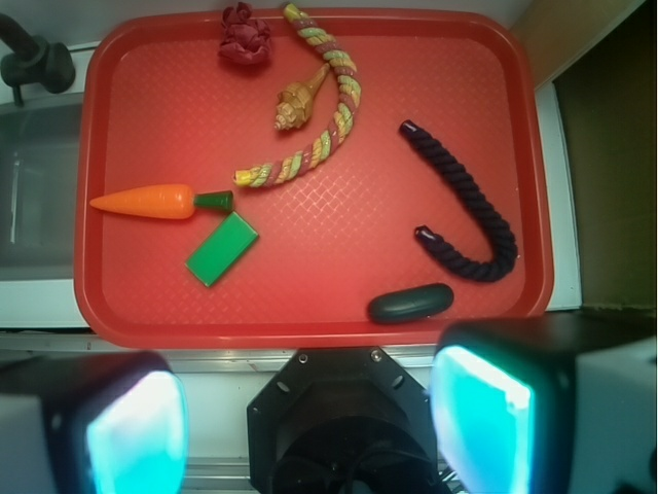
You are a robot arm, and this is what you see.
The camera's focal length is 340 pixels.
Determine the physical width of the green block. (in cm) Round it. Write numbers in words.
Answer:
Three centimetres.
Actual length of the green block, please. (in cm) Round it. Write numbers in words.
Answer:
Six centimetres.
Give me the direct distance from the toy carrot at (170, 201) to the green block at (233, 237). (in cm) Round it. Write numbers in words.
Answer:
Six centimetres.
